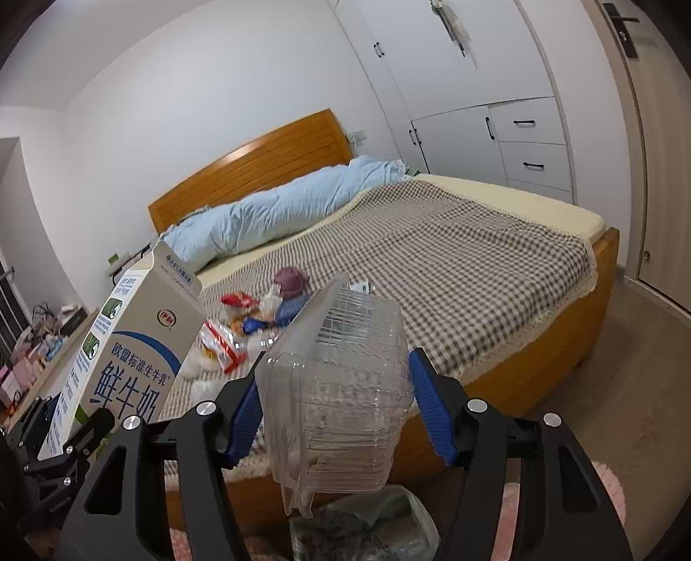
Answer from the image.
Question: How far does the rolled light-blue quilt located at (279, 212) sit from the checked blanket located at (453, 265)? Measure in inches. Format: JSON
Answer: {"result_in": 31.8}

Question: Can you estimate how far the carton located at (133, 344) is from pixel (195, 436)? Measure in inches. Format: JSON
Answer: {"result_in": 5.6}

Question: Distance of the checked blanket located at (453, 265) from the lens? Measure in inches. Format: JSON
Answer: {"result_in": 18.9}

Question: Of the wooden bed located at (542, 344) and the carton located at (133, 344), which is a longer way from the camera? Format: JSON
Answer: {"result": "wooden bed"}

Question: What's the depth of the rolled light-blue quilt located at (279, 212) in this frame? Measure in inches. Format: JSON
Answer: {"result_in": 42.6}

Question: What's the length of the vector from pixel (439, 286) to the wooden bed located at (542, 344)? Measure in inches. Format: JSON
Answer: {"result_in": 8.5}

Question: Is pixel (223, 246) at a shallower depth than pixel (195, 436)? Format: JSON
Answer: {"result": false}

